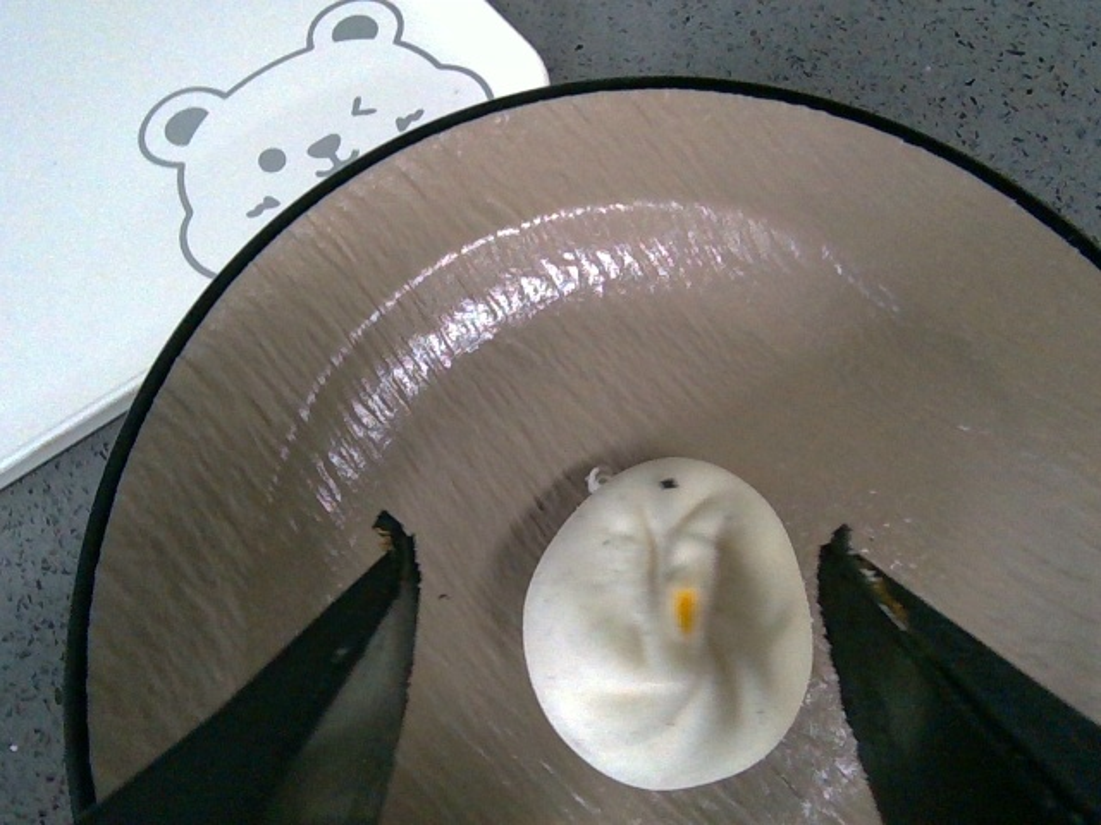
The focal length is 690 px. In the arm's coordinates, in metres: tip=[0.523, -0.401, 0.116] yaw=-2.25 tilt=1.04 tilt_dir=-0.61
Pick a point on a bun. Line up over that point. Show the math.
Bun: at (670, 624)
Spot straight below the gripper: (613, 607)
Offset right in the picture ~ 0.010 m
Offset up in the picture ~ -0.004 m
Picture right, in the arm's axes = (cos(yaw), sin(yaw)) = (cos(-2.25), sin(-2.25)) = (-0.628, -0.778)
Picture up, in the arm's axes = (-sin(yaw), cos(yaw)) = (0.778, -0.628)
Move = offset right * picture right + offset up * picture up = 0.010 * (-0.628, -0.778) + (-0.004) * (0.778, -0.628) = (-0.009, -0.005) m
Goal = tip + move = (0.523, -0.401) + (-0.009, -0.005) = (0.514, -0.406) m
Distance to move = sqrt((-0.009)**2 + (-0.005)**2) = 0.010 m
Already lined up (within 0.02 m)? 0.010 < 0.02, so yes
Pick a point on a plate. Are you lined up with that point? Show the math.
Plate: at (688, 293)
Spot straight below the gripper: (613, 607)
Offset right in the picture ~ 0.021 m
Offset up in the picture ~ 0.080 m
Picture right, in the arm's axes = (cos(yaw), sin(yaw)) = (cos(-2.25), sin(-2.25)) = (-0.628, -0.778)
Picture up, in the arm's axes = (-sin(yaw), cos(yaw)) = (0.778, -0.628)
Move = offset right * picture right + offset up * picture up = 0.021 * (-0.628, -0.778) + 0.080 * (0.778, -0.628) = (0.049, -0.067) m
Goal = tip + move = (0.523, -0.401) + (0.049, -0.067) = (0.572, -0.468) m
Distance to move = sqrt(0.049**2 + (-0.067)**2) = 0.083 m
Lined up (within 0.02 m)? 0.083 >= 0.02, so no
